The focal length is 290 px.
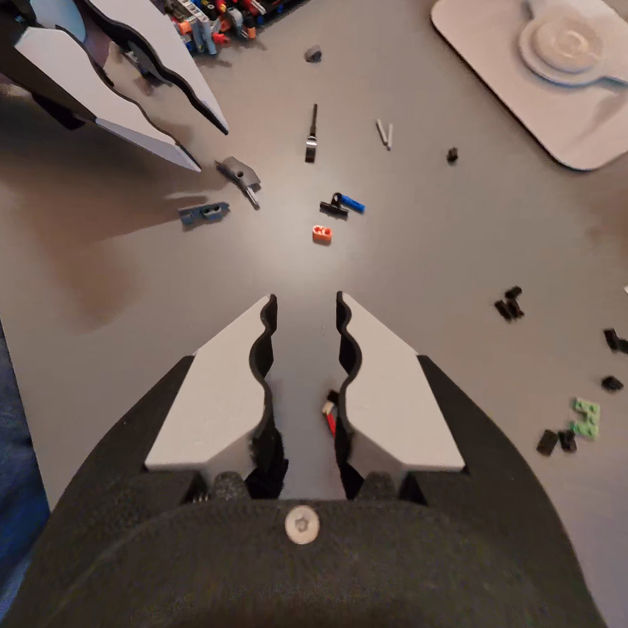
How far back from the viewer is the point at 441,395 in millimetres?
80

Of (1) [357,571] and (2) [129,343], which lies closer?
(1) [357,571]

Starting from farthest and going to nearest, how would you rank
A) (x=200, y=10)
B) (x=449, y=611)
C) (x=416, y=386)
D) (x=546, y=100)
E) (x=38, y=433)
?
(x=546, y=100) → (x=200, y=10) → (x=38, y=433) → (x=416, y=386) → (x=449, y=611)

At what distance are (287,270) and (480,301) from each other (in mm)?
149

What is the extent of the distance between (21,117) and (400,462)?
387 millimetres

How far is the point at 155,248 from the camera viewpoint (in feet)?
0.736

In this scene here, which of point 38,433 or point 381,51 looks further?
point 381,51

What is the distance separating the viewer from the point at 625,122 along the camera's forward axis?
0.272m

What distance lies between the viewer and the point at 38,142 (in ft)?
0.802

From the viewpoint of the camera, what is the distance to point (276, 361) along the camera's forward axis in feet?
0.673

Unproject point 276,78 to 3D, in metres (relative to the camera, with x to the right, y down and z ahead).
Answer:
(-0.035, -0.216, 0.275)

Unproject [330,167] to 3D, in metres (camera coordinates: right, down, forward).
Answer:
(0.014, -0.123, 0.252)

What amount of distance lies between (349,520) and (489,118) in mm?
343

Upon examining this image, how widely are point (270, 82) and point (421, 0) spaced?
186 mm

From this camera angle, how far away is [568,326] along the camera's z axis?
22.2cm

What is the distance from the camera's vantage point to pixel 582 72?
281 mm

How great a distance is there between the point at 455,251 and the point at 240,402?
220 mm

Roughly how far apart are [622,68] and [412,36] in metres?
0.194

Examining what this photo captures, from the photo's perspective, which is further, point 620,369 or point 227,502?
point 620,369

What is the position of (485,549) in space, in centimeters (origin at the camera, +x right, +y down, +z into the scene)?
(2.7, 3.8, 4.6)

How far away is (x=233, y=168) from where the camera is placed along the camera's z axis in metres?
0.239

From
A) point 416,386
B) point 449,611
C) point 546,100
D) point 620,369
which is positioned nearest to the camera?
point 449,611

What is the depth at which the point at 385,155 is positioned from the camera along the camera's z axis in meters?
0.257
